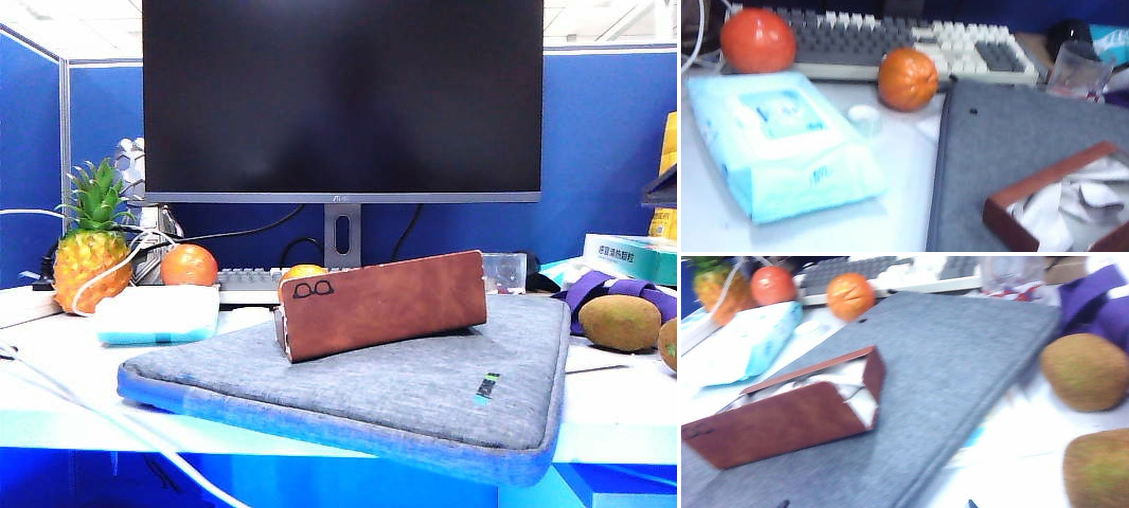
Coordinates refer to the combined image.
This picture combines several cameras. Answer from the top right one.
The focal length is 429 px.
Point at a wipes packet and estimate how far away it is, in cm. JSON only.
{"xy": [780, 143], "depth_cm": 37.7}
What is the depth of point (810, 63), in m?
0.54
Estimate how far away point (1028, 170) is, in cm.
44.3
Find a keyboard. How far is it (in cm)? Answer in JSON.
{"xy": [867, 42], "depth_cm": 60.0}
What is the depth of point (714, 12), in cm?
54.4
